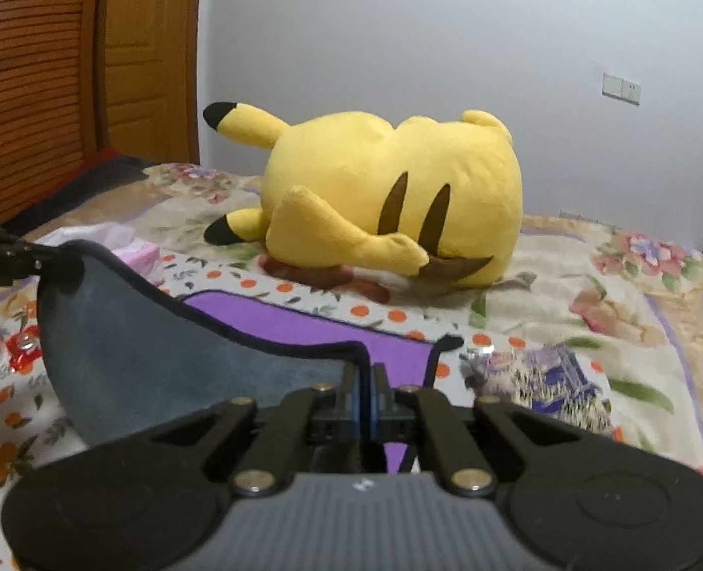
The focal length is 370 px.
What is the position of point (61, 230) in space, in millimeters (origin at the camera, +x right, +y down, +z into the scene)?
(-321, -59, 314)

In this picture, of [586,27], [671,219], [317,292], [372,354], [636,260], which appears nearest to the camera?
[372,354]

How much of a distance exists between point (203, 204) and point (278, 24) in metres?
1.217

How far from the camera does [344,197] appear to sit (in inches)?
18.85

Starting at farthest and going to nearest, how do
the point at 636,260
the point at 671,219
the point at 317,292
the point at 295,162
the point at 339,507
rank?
the point at 671,219, the point at 636,260, the point at 295,162, the point at 317,292, the point at 339,507

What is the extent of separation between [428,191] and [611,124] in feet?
4.144

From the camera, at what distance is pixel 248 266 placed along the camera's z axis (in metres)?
0.543

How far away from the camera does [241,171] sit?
1.815 meters

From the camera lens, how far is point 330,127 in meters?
0.500

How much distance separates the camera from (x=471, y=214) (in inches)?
16.88

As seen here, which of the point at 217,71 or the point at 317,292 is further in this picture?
the point at 217,71

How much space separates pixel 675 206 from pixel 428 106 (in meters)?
1.181

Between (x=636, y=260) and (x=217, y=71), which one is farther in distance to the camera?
(x=217, y=71)

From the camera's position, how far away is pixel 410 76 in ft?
4.401

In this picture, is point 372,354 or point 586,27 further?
point 586,27

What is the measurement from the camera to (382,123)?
510 millimetres

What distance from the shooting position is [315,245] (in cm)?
45.3

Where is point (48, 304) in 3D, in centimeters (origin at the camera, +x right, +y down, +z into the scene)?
(-21.0, 1.3, 19.2)

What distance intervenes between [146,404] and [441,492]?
17.3 centimetres

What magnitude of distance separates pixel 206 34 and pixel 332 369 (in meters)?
2.089

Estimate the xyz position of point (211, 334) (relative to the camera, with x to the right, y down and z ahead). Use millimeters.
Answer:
(-72, 25, 179)

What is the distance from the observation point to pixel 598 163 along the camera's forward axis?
1.203m

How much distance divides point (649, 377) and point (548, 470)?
43.1 centimetres
